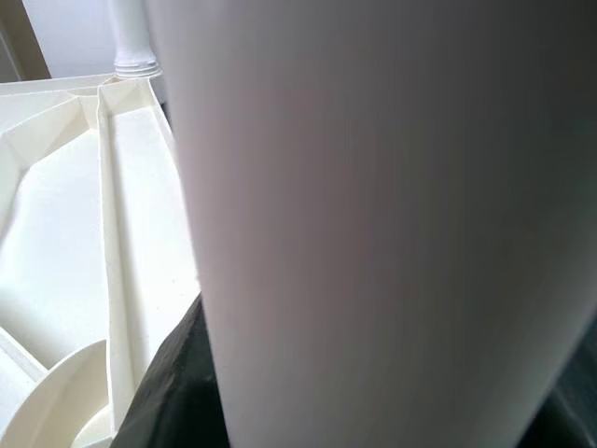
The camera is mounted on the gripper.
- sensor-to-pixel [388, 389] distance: 2.5 inches.
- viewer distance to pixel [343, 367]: 2.5 inches.
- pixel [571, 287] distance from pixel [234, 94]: 2.4 inches.
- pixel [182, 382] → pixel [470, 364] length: 1.9 inches.
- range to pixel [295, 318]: 2.5 inches.
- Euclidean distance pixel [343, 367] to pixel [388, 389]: 0.3 inches.
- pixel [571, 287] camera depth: 2.4 inches.
